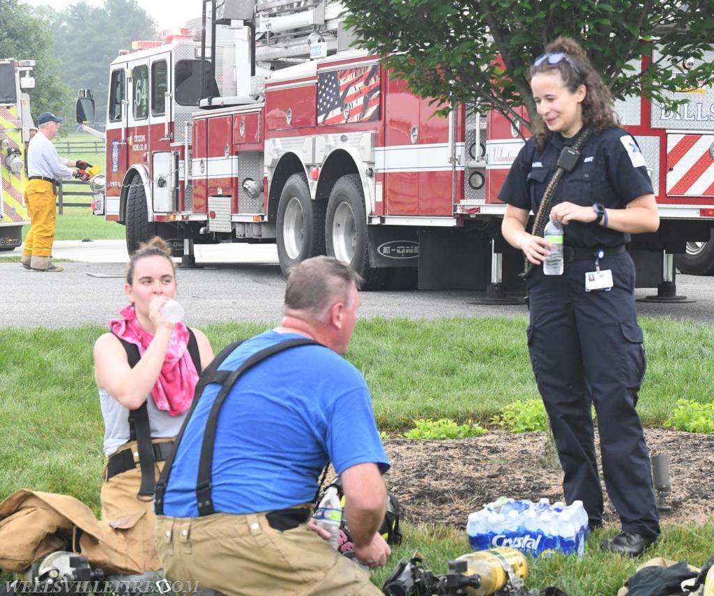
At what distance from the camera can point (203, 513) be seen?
565 centimetres

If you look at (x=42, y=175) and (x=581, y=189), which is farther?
(x=42, y=175)

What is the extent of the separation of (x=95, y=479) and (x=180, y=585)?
3420 millimetres

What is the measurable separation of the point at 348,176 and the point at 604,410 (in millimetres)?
14668

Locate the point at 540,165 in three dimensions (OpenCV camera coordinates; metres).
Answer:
(0.64, -0.46, 7.84)

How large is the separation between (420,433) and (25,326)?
635cm

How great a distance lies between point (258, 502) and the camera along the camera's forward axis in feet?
18.4

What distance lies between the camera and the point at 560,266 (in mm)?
7598

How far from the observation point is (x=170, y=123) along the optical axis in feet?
93.1

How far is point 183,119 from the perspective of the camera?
28.2 meters

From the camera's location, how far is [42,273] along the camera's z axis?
87.2ft

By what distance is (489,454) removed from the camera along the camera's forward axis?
33.9ft

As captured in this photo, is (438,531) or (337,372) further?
(438,531)

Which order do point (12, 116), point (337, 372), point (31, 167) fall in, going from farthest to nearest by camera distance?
point (12, 116) → point (31, 167) → point (337, 372)

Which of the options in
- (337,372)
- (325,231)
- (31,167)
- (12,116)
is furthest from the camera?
(12,116)

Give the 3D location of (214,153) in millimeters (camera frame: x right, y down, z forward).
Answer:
(-1690, -1715, 26700)

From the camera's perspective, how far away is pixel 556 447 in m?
8.23

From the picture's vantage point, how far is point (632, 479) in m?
7.66

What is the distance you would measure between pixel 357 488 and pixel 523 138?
486cm

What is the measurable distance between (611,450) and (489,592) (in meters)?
1.39

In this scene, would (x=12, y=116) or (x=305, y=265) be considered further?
(x=12, y=116)

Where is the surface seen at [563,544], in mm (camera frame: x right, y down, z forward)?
(686, 818, 7500)

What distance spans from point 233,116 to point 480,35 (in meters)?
16.2
